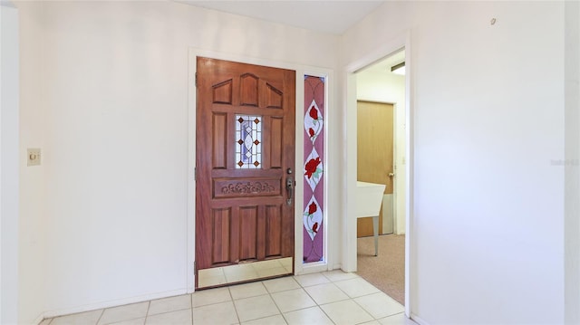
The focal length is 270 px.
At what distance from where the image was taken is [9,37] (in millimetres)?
1636

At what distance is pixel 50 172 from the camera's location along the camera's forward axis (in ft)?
6.44

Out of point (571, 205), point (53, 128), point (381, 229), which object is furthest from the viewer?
point (381, 229)

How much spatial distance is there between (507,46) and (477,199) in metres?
0.84

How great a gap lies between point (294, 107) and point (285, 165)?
60 centimetres

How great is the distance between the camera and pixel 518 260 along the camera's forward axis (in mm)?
1334

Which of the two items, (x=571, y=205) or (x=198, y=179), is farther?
(x=198, y=179)

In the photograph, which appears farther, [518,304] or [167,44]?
[167,44]

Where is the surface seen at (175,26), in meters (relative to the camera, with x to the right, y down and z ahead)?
(-0.98, -1.16, 2.27)

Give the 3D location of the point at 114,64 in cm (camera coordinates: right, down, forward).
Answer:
(-139, -77, 210)

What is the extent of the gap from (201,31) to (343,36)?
57.4 inches

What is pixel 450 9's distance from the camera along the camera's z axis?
1688 mm

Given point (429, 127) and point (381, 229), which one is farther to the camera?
point (381, 229)

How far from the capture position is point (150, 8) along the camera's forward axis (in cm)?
220

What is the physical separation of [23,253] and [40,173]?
550mm

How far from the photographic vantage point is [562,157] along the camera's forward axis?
1188 mm

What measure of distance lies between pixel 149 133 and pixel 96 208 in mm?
705

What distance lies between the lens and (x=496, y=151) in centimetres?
144

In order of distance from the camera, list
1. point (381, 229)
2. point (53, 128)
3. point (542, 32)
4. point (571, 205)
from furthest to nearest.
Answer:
point (381, 229), point (53, 128), point (542, 32), point (571, 205)

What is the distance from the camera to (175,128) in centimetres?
227

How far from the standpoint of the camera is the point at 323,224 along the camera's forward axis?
2.86 m

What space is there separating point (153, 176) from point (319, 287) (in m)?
1.77

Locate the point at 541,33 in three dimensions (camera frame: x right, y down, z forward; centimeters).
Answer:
(118, -61, 125)
